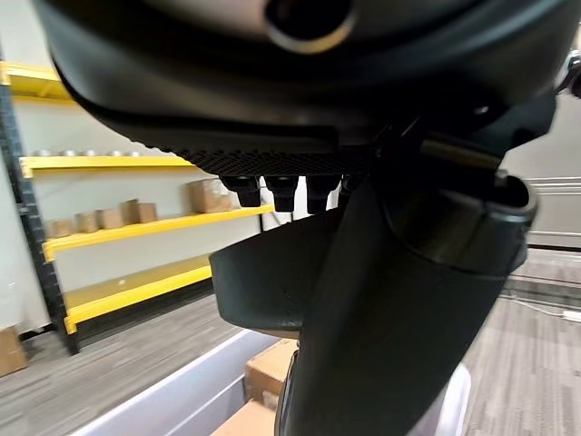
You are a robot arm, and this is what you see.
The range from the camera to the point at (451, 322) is 2.7 in.
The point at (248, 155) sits 2.9 in from the camera.
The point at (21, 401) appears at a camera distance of 40.8 in.
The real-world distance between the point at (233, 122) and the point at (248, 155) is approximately 0.5 in.
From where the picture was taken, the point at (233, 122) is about 2.5 in away.
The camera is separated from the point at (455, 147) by 2.4 in.
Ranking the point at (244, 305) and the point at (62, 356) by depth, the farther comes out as the point at (62, 356).
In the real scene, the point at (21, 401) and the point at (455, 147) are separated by 64.7 in, point to point.
